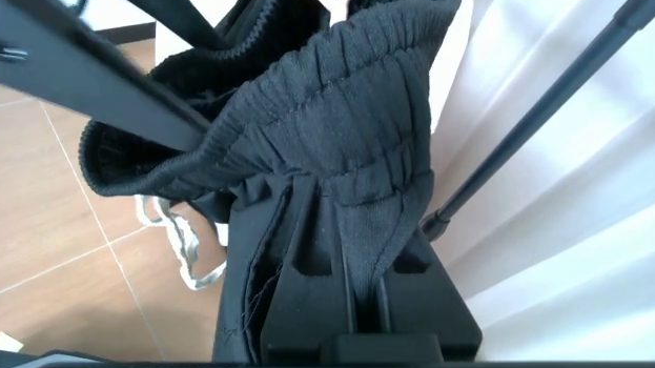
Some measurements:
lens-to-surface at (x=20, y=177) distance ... 122.3 cm.
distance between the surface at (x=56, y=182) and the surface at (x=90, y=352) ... 67.6 cm.
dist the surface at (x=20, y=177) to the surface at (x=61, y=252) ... 37.7 cm.
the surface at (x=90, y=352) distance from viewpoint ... 95.9 cm.
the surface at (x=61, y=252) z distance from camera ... 111.0 cm.
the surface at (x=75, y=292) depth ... 105.4 cm.
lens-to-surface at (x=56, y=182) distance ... 125.4 cm.
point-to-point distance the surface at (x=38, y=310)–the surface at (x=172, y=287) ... 38.1 cm.
